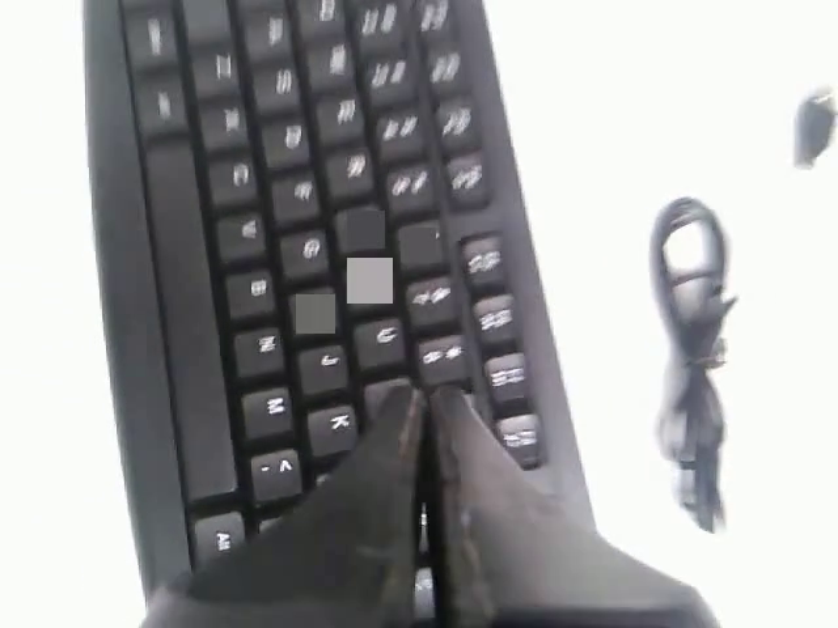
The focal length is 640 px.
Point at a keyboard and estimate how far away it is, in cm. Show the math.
Location: (316, 247)
Opposite edges: (103, 299), (528, 229)
Size in the image = sqrt((528 - 103)^2 + (299 - 229)^2) = 431 px
Real size ≈ 14.2 cm
Depth = focal length * real size / size in the image = 640 * 14.2 / 431 = 21.1 cm
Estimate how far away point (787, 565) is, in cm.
21.8
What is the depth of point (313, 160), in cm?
21.7
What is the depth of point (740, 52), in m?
0.250
